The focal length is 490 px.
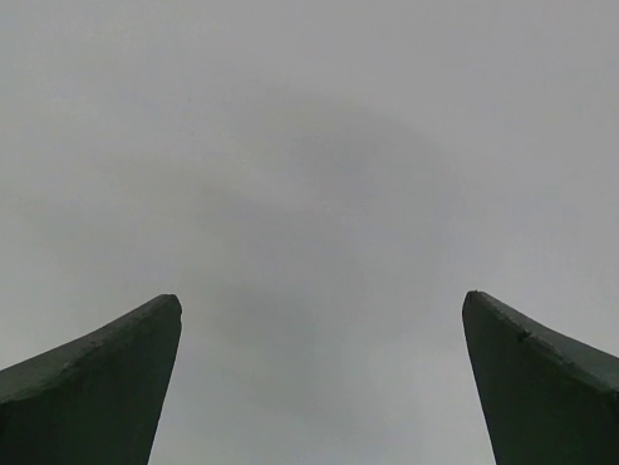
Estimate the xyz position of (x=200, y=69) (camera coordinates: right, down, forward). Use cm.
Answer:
(-6.5, -9.7, 29.1)

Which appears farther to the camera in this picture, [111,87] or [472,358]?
[111,87]

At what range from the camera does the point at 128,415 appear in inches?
4.26

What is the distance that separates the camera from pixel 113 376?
3.99 inches

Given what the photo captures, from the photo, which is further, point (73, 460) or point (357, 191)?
point (357, 191)

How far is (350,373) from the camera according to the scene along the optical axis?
0.29 m

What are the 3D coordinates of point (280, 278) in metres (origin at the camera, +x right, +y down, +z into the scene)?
(-0.017, 0.027, 0.290)

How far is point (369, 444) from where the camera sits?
286 mm

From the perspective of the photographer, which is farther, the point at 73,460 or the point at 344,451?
the point at 344,451

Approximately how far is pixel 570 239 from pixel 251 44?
213 millimetres

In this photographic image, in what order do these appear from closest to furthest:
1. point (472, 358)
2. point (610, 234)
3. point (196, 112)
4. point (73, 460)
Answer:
1. point (73, 460)
2. point (472, 358)
3. point (610, 234)
4. point (196, 112)

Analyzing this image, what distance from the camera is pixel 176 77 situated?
29.4cm

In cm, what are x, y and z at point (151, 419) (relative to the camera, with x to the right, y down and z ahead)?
(-4.0, 4.8, 12.2)

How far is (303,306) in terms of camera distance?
288 millimetres

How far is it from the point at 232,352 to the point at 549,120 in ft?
0.75

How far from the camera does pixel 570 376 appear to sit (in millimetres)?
80

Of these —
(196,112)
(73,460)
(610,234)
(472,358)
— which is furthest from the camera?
(196,112)

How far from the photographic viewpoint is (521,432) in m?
0.10

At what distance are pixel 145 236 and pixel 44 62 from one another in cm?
12.8

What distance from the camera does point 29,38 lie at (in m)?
0.31

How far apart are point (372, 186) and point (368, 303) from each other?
6.8 cm

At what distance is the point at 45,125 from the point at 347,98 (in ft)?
0.64

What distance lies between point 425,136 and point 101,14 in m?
0.21
